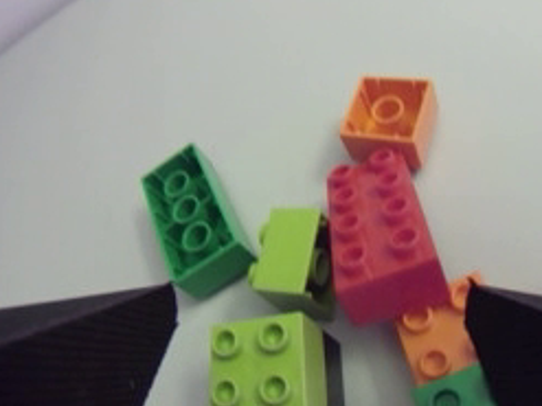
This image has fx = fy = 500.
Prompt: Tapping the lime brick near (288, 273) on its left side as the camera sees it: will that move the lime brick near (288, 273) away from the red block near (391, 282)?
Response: No.

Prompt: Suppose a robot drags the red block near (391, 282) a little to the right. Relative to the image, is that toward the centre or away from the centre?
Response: Away from the centre.

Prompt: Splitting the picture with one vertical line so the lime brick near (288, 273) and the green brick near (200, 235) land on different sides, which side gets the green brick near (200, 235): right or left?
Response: Left.

